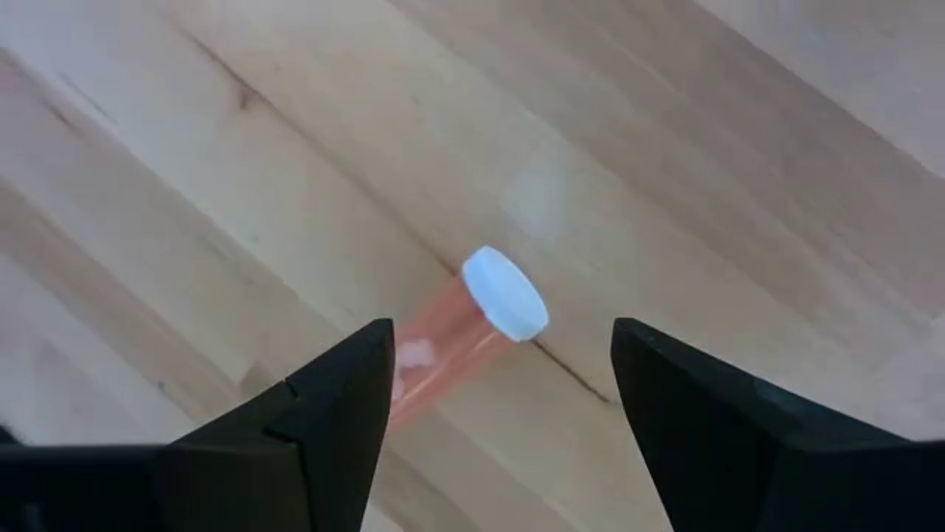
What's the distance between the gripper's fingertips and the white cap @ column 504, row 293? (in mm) The fingertips are 21 mm from the white cap @ column 504, row 293.
